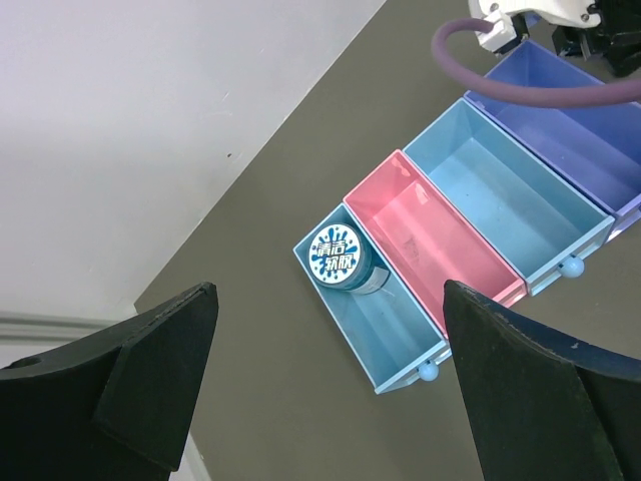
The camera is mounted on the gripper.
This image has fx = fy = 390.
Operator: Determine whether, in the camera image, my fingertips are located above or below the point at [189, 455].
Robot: above
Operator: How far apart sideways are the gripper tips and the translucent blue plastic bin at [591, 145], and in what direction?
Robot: right 0.244 m
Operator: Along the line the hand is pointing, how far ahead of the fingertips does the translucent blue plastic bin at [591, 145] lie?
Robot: 0.220 m
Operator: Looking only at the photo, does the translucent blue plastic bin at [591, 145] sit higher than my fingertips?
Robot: yes
